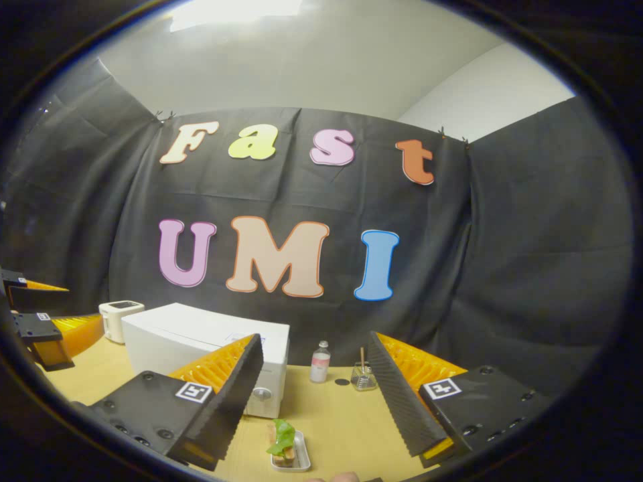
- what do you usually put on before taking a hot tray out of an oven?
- Oven mitts.
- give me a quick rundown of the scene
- A gripper with black and orange fingers is held over a light wooden table, with more gripper parts visible at the left edge. On the table are a big white boxy object, a smaller white item, a bottle, a glass jar and a small white dish with food on it. Black curtains hang behind, with colourful cut-out letters on them.
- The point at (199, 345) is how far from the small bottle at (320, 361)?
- 42.7 centimetres
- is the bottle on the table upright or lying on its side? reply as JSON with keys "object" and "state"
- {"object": "bottle", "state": "upright"}
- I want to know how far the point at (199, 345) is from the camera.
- 37.6 centimetres
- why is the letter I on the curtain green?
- It's blue, not green.
